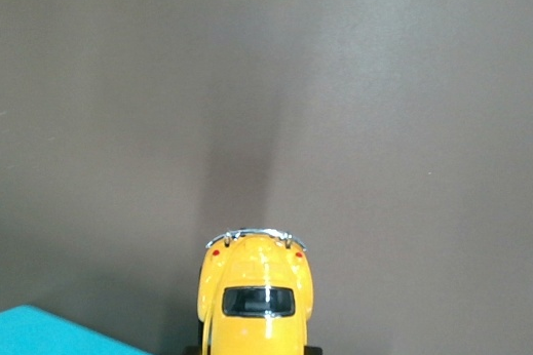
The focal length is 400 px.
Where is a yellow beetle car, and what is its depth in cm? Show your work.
Location: (256, 280)
Edges: (201, 348), (303, 351)
Size in pixels = sqrt((303 - 201)**2 + (351 - 348)**2) = 102 px
Actual size ~ 3.8 cm
Distance from the camera = focal length * actual size / size in pixels = 400 * 3.8 / 102 = 14.9 cm
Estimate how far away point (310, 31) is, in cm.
28.4
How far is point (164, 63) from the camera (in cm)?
28.0
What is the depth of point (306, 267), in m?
0.16
